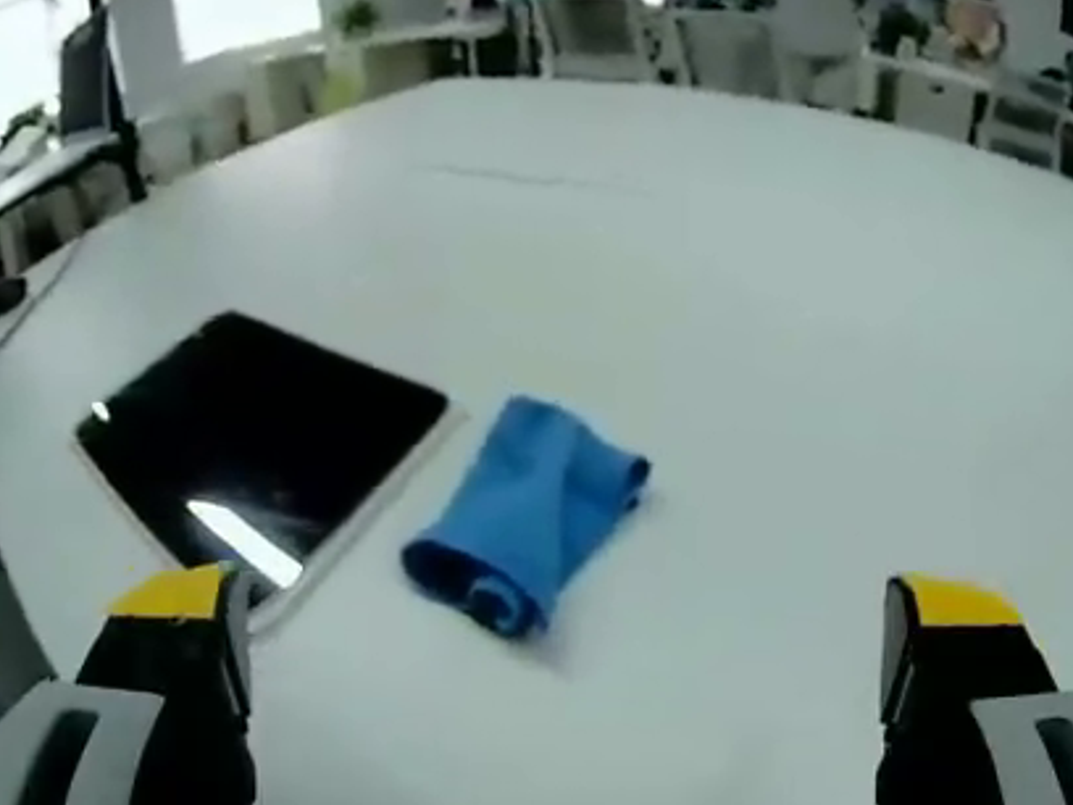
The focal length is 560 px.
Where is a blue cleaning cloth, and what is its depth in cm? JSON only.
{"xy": [545, 495], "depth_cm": 20.3}
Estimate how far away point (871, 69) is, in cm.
233.3
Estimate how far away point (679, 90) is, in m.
1.013
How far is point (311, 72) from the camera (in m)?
4.181
